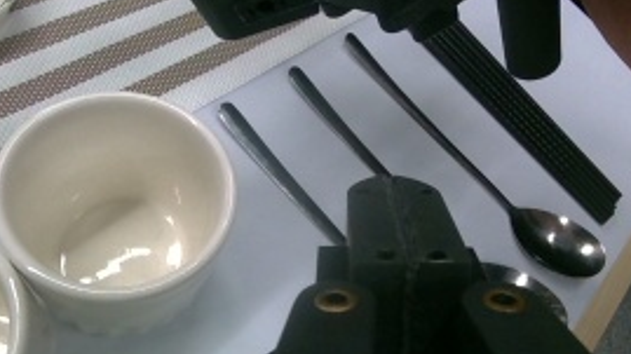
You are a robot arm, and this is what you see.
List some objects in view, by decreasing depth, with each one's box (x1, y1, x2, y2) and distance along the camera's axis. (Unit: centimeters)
- silver metal spoon: [345, 33, 605, 277]; 26.6 cm
- silver metal spoon: [289, 68, 392, 176]; 26.2 cm

